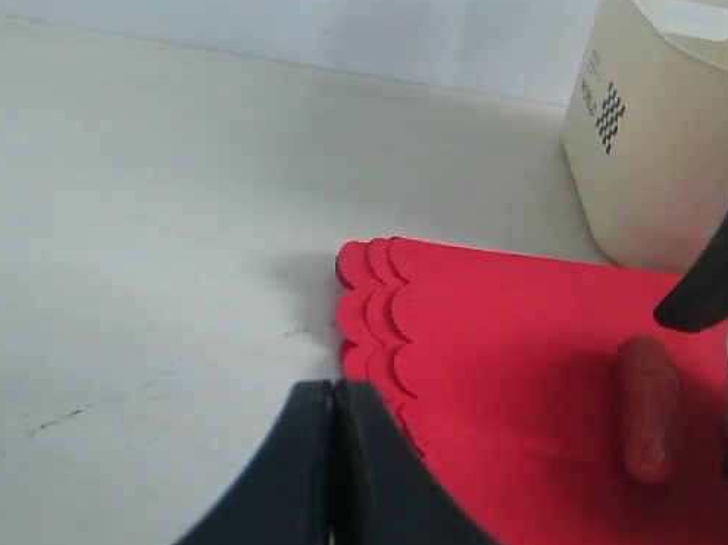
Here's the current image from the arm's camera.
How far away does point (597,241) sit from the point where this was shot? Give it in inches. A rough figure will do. 19 in
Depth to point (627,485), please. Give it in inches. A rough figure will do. 13 in
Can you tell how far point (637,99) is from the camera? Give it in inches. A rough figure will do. 17 in
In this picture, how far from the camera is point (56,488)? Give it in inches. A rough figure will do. 11 in
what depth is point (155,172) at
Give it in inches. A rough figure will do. 19 in
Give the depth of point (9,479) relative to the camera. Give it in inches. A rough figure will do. 11 in
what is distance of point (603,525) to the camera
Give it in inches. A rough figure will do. 12 in
